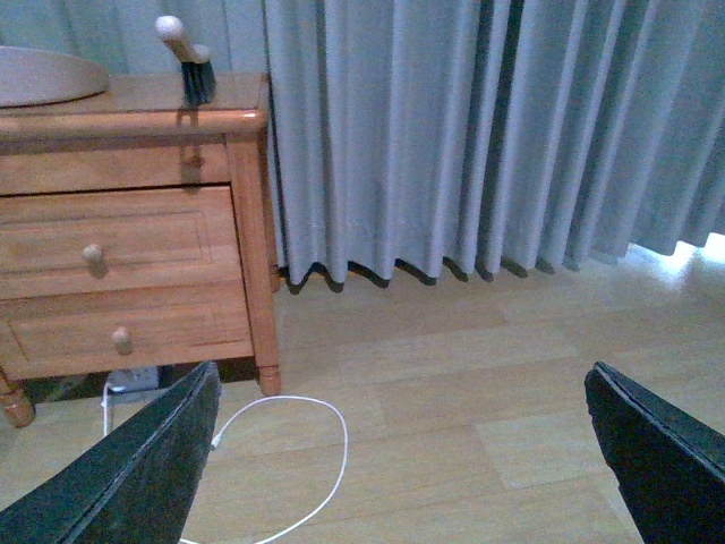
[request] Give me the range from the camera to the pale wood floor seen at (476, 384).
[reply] roughly 34.9 inches
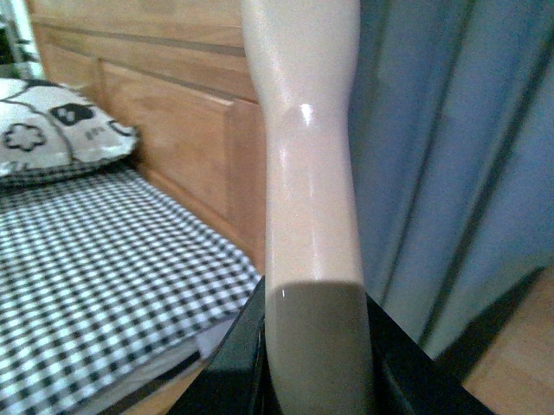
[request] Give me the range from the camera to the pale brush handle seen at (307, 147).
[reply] roughly 3.4 inches
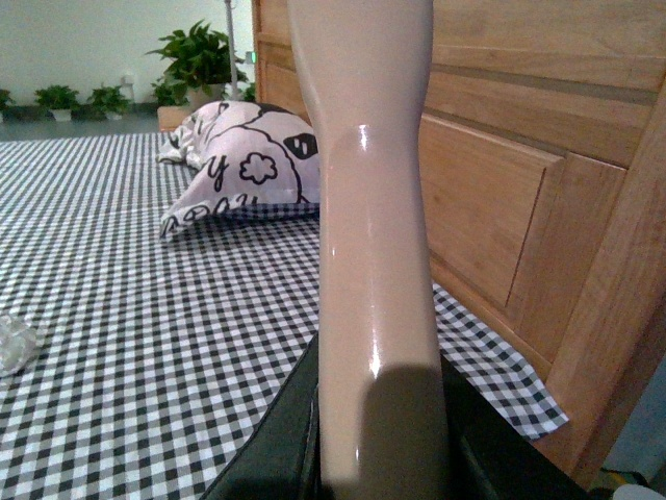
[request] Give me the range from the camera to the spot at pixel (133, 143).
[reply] roughly 56.3 inches
